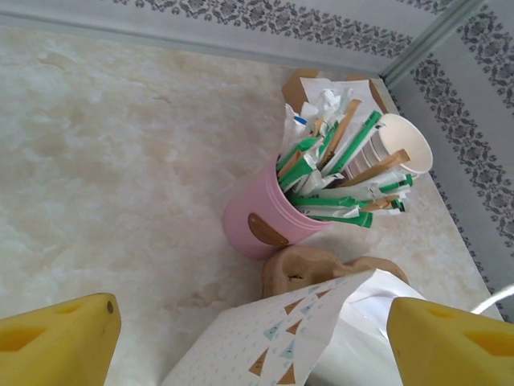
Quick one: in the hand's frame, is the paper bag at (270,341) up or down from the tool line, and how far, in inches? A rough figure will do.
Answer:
Shift 3in down.
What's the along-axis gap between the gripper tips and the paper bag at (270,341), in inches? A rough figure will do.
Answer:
Looks like 2in.
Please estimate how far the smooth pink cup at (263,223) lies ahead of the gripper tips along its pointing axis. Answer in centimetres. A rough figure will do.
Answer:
About 25cm along the axis.
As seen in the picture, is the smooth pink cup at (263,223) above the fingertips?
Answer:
Yes.
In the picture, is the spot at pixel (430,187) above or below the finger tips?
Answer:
The spot at pixel (430,187) appears above the finger tips in the picture.
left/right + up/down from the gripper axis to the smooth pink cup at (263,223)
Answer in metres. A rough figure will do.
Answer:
Shift 0.01m to the right and 0.12m down.
